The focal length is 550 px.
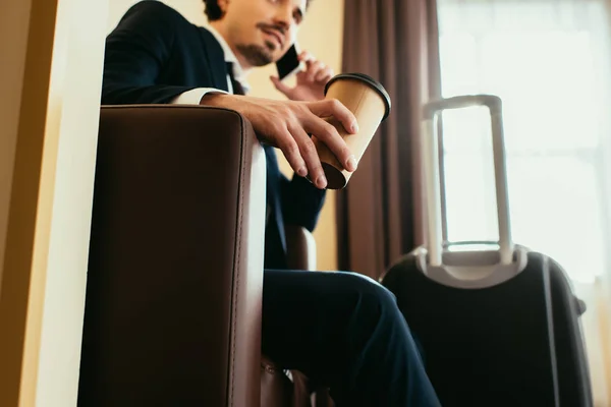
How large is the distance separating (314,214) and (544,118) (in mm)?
1691

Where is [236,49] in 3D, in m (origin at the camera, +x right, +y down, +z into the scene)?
(-0.17, -0.38, 1.35)

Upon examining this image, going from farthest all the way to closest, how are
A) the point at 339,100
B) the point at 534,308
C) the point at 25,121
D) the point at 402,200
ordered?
the point at 402,200
the point at 534,308
the point at 339,100
the point at 25,121

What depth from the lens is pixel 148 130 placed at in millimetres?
602

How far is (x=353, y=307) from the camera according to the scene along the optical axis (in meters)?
0.72

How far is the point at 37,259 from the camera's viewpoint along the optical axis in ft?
1.54

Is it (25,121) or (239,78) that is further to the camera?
(239,78)

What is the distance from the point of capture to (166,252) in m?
0.58

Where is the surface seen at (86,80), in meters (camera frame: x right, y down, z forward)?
(-0.22, -0.12, 0.56)

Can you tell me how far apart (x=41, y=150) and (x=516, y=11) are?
2.67 m

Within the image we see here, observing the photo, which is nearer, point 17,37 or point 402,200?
point 17,37

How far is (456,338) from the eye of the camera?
1.31m

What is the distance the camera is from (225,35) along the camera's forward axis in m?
1.35

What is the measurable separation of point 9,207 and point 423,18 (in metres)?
2.44

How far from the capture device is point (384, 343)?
0.70 m

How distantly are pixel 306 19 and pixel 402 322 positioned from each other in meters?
2.25

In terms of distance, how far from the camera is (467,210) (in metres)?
2.51

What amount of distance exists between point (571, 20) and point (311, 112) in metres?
2.43

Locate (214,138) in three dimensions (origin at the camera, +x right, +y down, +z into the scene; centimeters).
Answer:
(-10, -7, 59)

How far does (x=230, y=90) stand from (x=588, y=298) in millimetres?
1943

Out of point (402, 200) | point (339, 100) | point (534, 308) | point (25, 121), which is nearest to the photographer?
point (25, 121)

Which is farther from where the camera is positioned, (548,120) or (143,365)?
(548,120)

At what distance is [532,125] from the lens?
2.58 metres
